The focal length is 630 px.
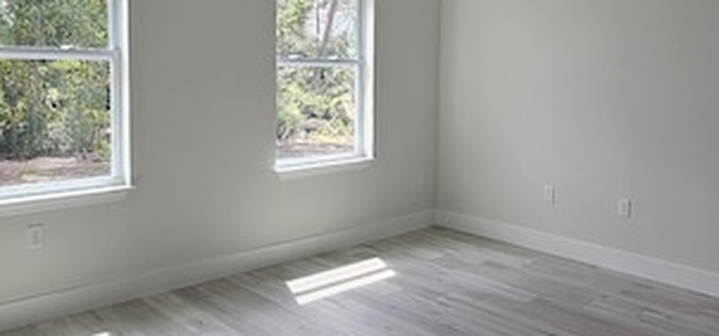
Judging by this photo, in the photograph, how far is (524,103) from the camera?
4.70 meters

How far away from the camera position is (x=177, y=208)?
396 centimetres

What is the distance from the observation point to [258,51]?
163 inches

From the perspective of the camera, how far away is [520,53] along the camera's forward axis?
4.67 meters

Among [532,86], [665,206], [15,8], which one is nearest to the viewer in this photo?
[15,8]

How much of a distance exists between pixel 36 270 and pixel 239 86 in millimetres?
1480

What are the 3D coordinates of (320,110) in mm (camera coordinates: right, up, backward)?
(-264, 433, -4680)

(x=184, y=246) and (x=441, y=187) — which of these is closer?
(x=184, y=246)

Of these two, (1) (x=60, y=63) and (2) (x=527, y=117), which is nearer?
(1) (x=60, y=63)

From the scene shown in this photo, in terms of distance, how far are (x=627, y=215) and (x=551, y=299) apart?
35.4 inches

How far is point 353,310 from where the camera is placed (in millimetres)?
3652

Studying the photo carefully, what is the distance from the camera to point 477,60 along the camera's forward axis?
499 cm

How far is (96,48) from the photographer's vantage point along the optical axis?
3595mm

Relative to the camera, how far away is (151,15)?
3.66 m

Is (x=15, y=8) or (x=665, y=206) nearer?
(x=15, y=8)

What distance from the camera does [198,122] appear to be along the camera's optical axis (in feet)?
13.0

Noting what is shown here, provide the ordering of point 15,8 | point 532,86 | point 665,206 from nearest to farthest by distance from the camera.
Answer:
point 15,8 < point 665,206 < point 532,86

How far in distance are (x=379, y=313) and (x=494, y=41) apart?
238cm

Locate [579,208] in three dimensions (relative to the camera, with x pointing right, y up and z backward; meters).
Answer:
(1.60, -0.29, -4.43)

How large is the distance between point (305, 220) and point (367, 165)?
2.18 ft

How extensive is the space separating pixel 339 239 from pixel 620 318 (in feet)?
6.91

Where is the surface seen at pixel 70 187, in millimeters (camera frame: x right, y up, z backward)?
(-1539, -85, -3647)

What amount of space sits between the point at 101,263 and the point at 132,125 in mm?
781
